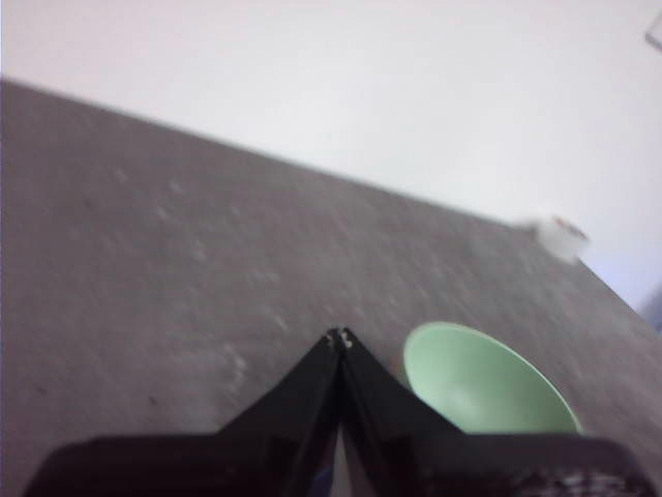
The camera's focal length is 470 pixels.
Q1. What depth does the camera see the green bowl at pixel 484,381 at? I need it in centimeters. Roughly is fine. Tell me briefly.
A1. Approximately 43 centimeters.

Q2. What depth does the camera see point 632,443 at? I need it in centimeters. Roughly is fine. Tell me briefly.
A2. Approximately 60 centimeters.

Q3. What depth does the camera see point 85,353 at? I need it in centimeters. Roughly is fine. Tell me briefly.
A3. Approximately 37 centimeters.

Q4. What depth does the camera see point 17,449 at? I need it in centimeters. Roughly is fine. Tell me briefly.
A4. Approximately 29 centimeters.

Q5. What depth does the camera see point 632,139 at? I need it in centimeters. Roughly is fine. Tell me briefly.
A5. Approximately 107 centimeters.

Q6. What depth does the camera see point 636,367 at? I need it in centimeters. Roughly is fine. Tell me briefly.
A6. Approximately 79 centimeters.

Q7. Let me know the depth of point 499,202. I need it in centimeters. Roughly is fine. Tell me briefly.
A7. Close to 108 centimeters.

